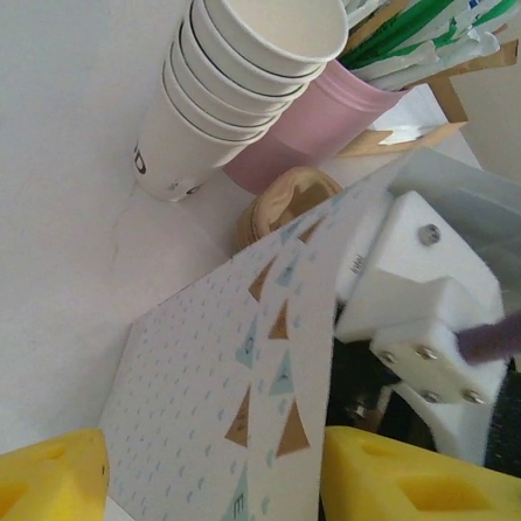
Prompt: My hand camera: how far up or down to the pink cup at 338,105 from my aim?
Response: 0.042 metres up.

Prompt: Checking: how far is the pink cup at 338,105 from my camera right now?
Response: 0.336 metres.

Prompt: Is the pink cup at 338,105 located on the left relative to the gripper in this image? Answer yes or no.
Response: No.

